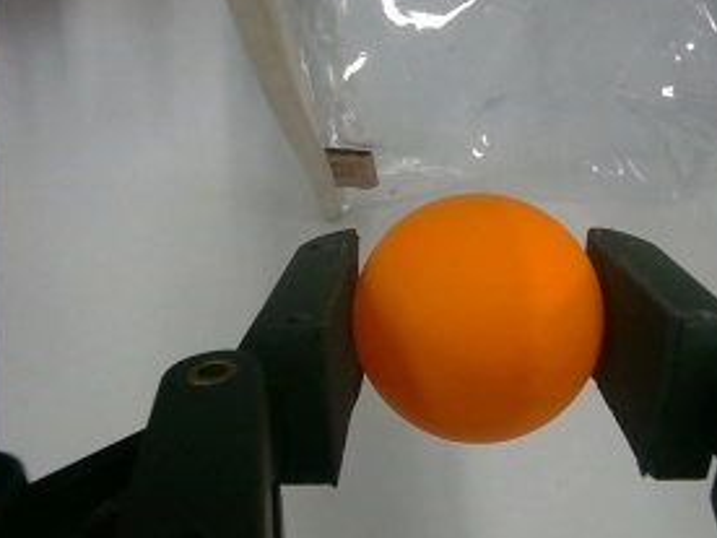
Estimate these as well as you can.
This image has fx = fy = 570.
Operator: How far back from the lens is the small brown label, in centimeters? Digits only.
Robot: 21.2
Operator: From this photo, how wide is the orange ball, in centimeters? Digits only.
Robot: 4.1
